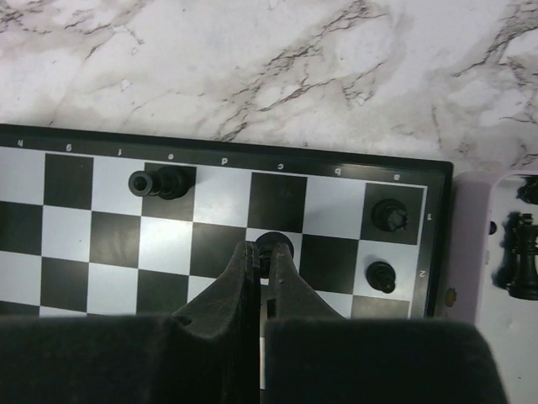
Not the length, the width: how wide is the small black pawn at 379,273? I need it in centimetres.
1.6 cm

how far away is the small black pawn at 379,273 from the camera in this shot
Options: 29.8 cm | 19.7 cm
19.7 cm

